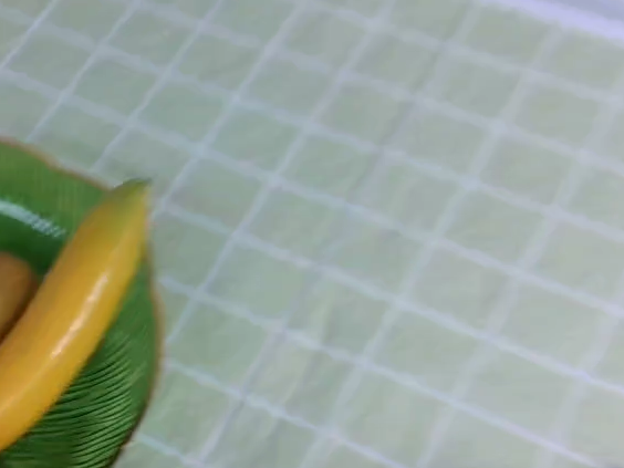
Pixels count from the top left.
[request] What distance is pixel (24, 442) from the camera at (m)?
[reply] 0.411 m
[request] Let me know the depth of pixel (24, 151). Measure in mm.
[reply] 484 mm
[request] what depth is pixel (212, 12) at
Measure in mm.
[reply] 560 mm
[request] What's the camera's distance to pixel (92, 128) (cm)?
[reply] 51.8 cm
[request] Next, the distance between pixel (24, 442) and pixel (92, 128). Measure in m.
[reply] 0.179 m
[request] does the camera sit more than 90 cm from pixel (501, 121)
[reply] nope
